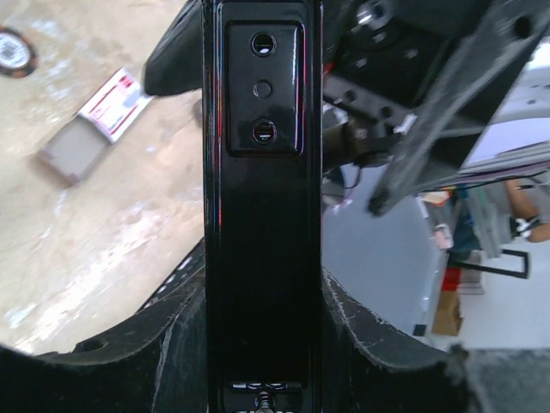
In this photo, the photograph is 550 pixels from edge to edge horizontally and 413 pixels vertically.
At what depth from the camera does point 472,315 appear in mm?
2811

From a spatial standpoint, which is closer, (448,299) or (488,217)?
(488,217)

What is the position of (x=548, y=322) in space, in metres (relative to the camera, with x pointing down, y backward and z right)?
(0.816, -2.509, 1.933)

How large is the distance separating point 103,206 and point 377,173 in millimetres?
572

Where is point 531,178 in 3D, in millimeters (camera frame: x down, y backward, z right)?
(-59, -759, 544)

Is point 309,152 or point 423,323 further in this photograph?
point 423,323

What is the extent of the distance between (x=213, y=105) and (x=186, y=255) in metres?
0.313

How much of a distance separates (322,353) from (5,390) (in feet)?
0.271

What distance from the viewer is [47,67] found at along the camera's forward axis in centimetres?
31.7

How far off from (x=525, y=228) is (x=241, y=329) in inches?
58.72

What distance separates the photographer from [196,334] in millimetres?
99

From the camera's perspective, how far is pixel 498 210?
1.316 m

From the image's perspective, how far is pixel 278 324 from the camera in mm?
109

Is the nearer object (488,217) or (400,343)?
(400,343)

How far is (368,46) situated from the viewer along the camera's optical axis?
0.559 ft

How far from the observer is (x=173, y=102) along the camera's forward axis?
410 mm

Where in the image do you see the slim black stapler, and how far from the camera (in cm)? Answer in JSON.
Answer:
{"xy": [260, 198], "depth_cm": 10.6}

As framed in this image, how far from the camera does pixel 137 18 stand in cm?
39.0
